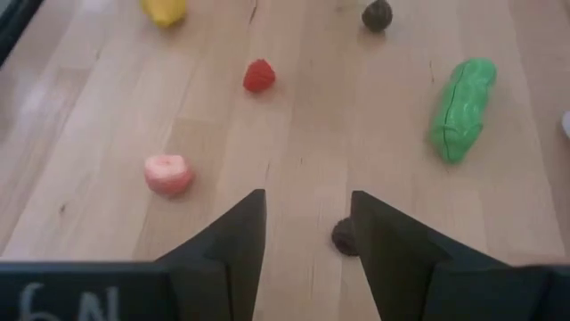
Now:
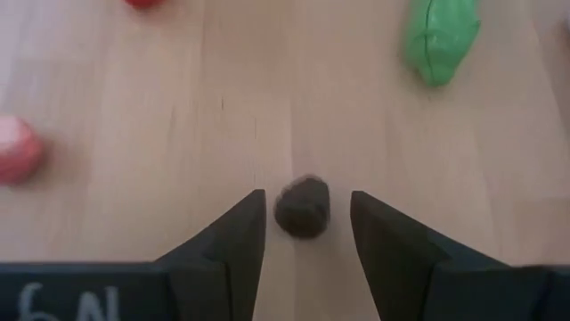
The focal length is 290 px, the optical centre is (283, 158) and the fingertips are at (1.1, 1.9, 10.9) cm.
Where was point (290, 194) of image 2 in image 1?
[344, 224]
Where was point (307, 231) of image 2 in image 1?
[353, 250]
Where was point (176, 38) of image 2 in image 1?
[274, 113]
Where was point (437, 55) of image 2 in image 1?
[451, 143]
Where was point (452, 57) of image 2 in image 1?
[462, 145]
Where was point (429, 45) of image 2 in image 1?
[446, 135]
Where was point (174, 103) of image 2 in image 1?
[269, 156]
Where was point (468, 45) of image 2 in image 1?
[475, 138]
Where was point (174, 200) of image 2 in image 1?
[265, 220]
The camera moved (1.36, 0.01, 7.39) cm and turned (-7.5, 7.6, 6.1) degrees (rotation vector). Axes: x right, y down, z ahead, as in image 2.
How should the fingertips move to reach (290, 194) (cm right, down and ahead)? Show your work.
Match in image 1: (344, 224)
Lens distortion: small
Without the rotation = (344, 224) rotated by (7.5, -7.6, -6.1) degrees = (308, 180)
Shift in x = 308 - 290 = 18 px
Pixels from centre = 308 - 283 = 25 px
Depth = (focal length * move right - pixels from centre * move ahead) / shift = (290 * 1.36 - 25 * 7.39) / 18 = (394.4 - 184.75) / 18 = 209.65 / 18 = 11.6 cm
Right of the camera = (x - centre x) * depth / focal length = (290 - 283) * 11.6 / 290 = 0.3 cm
Down from the camera = (y - centre y) * depth / focal length = (194 - 158) * 11.6 / 290 = 1.4 cm
From the fingertips = (right, down, depth) - fingertips = (0.3, 1.4, 11.6) - (1.1, 1.9, 10.9) = (-0.8, -0.5, 0.7) cm
Between the fingers? maybe
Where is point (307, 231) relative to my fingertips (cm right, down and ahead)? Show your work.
Match in image 1: (353, 250)
Lens distortion: small
Without the rotation = (353, 250) rotated by (7.5, -7.6, -6.1) degrees = (319, 203)
Shift in y = 203 - 231 = -28 px
Pixels from centre = 203 - 158 = 45 px
Depth = (focal length * move down - pixels from centre * move ahead) / shift = (290 * 0.01 - 45 * 7.39) / (-28) = (2.9 - 332.55) / (-28) = -329.65 / (-28) = 11.8 cm
Right of the camera = (x - centre x) * depth / focal length = (307 - 283) * 11.8 / 290 = 1.0 cm
Down from the camera = (y - centre y) * depth / focal length = (231 - 158) * 11.8 / 290 = 3.0 cm
From the fingertips = (right, down, depth) - fingertips = (1.0, 3.0, 11.8) - (1.1, 1.9, 10.9) = (-0.1, 1.1, 0.9) cm
Between the fingers? maybe
